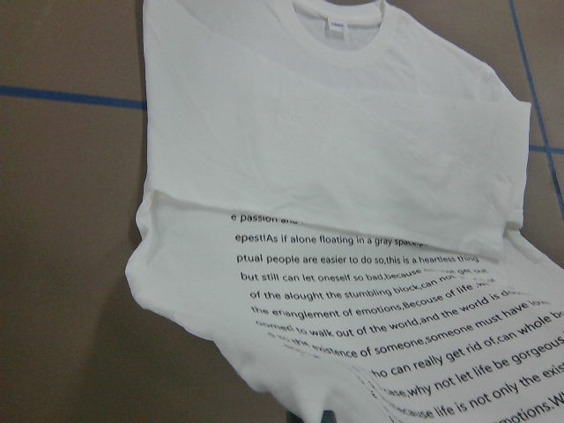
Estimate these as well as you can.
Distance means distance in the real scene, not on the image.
A straight line from the spot at pixel (10,404) to the spot at pixel (316,287) would be twelve inches long.
The z-distance from the camera to the spot at pixel (140,352) is fifteen inches.
The distance between the lens and the spot at pixel (10,404) is thirteen inches.
The distance from the spot at pixel (185,149) to the spot at pixel (140,352) is eight inches.
The depth of the spot at pixel (458,168) is twenty-three inches.
The depth of the spot at pixel (185,149) is seventeen inches.
The camera is separated from the spot at pixel (83,13) by eighteen inches.
The spot at pixel (316,287) is at a depth of eighteen inches.
